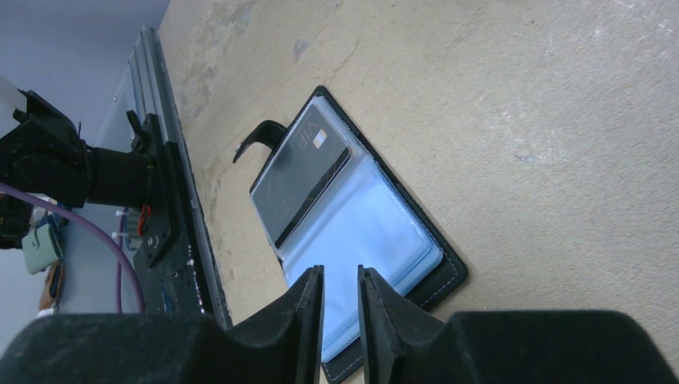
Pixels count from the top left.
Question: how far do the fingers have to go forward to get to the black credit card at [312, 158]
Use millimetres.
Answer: 87 millimetres.

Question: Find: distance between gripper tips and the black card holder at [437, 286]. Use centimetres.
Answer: 4.9 centimetres.

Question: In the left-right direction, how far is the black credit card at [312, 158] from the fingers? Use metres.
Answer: 0.019 metres to the left.

